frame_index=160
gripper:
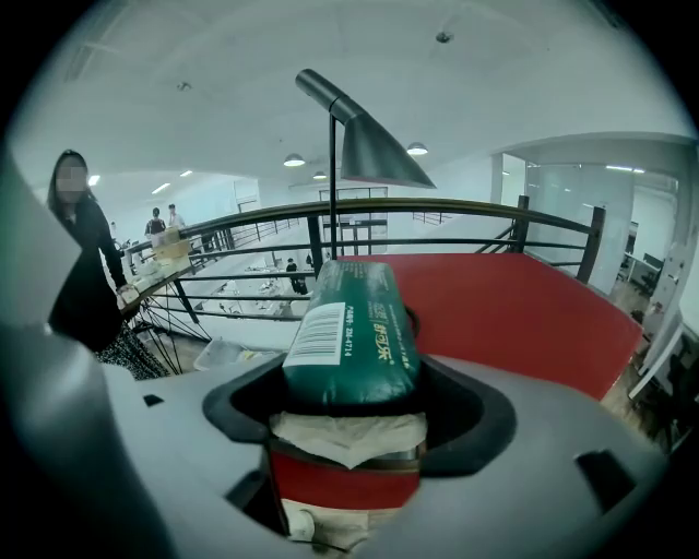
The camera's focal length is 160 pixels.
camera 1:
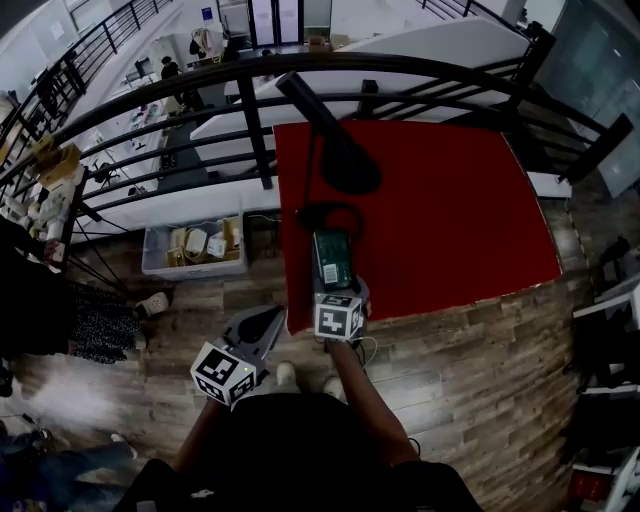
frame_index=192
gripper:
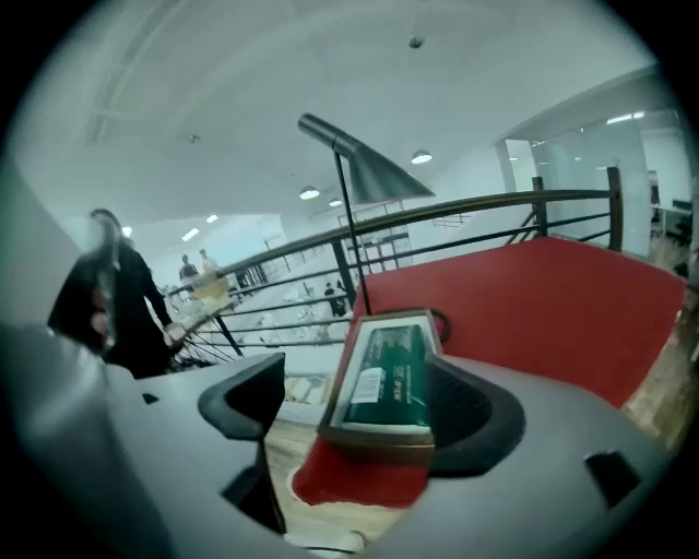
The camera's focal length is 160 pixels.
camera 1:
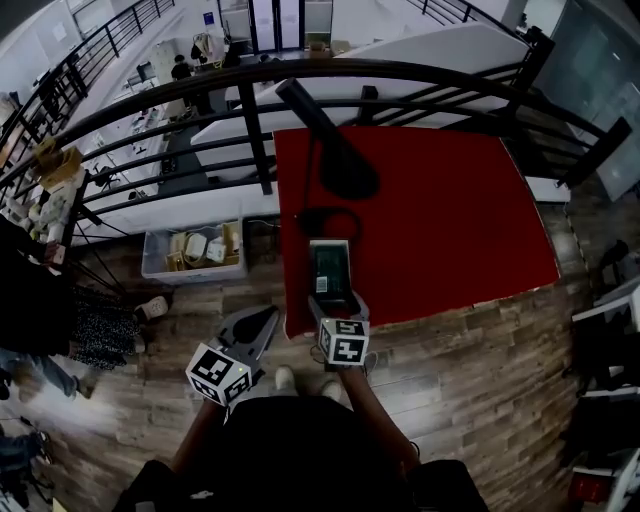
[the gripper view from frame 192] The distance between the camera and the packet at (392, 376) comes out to 17 cm.
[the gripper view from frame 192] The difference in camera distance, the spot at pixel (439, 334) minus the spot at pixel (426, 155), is -301 cm.
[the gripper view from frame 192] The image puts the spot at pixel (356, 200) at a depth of 29 cm.
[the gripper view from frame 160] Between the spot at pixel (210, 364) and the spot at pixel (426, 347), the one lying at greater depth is the spot at pixel (210, 364).
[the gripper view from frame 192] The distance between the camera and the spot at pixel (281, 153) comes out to 344 cm.
